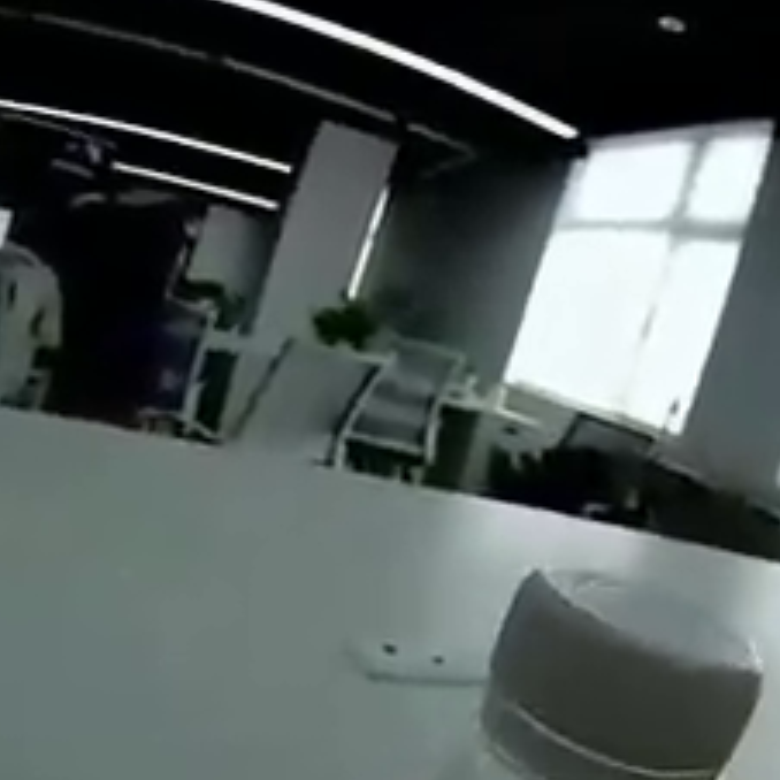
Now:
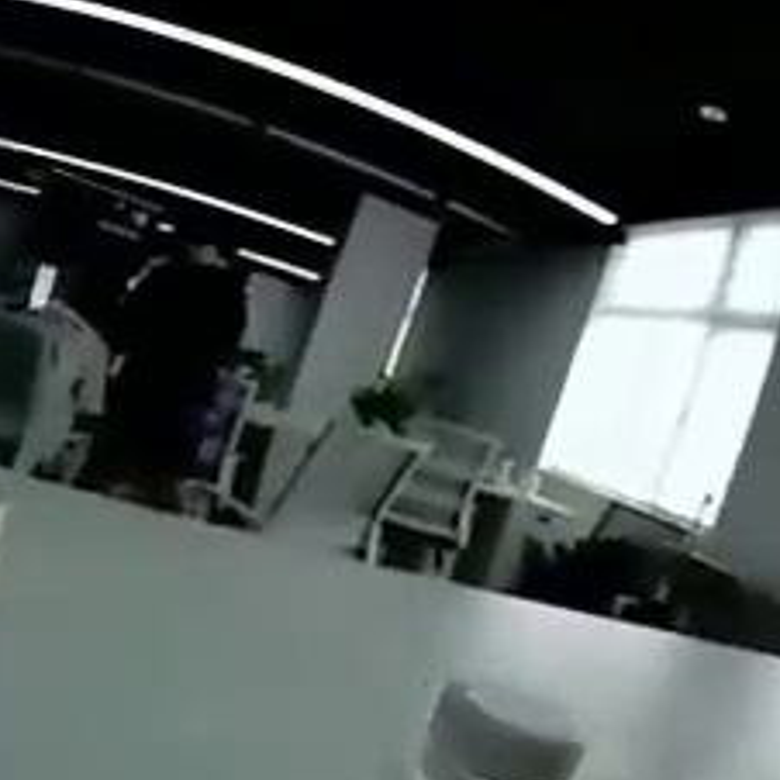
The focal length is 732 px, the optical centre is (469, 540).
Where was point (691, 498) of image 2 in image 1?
[658, 407]
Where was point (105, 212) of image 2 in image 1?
[59, 152]
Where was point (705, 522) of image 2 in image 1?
[673, 430]
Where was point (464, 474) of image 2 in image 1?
[428, 389]
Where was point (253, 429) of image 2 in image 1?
[215, 357]
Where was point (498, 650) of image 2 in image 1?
[477, 551]
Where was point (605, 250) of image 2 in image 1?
[567, 164]
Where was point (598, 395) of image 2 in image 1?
[563, 307]
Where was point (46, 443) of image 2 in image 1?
[8, 382]
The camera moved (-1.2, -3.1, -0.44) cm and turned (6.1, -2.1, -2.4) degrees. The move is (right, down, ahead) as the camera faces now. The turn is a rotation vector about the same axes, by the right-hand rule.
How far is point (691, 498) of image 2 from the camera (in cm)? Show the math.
Match in image 1: (658, 407)
Lens distortion: too large to triangulate
Depth by eye ≈ 361.3 cm
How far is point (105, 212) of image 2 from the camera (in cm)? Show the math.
Match in image 1: (59, 152)
Lens distortion: too large to triangulate
Depth by eye ≈ 266.1 cm
